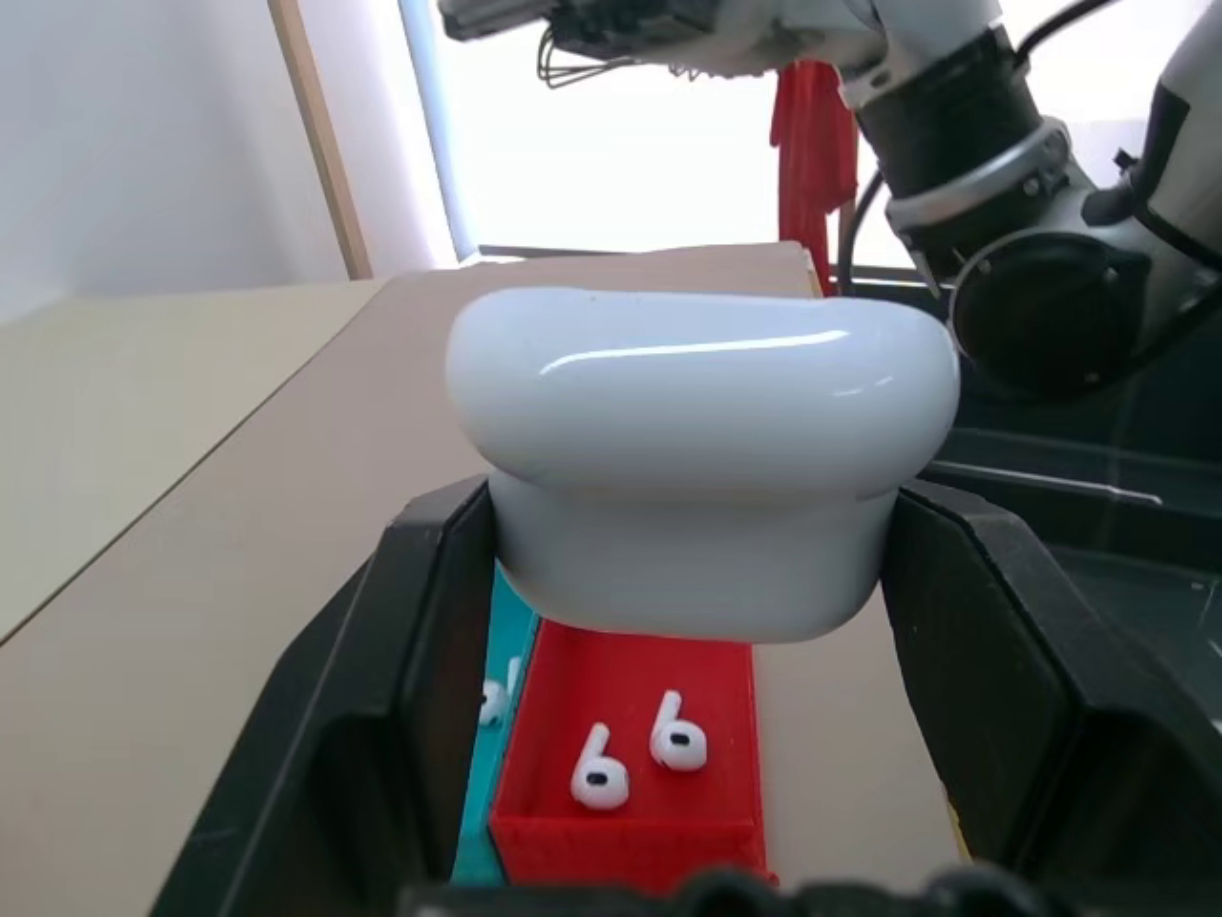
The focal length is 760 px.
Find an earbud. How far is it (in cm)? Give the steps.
Position in the image: (676, 740)
Edges: (653, 726), (705, 736)
Size in the image = sqrt((705 - 653)^2 + (736 - 726)^2) = 53 px
Actual size: about 1.7 cm
Distance from the camera = focal length * actual size / size in the image = 760 * 1.7 / 53 = 24.4 cm
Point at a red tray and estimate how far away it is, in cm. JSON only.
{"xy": [680, 826], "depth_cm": 18.7}
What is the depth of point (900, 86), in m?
0.26
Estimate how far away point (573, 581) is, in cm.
9.6
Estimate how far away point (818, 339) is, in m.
0.08
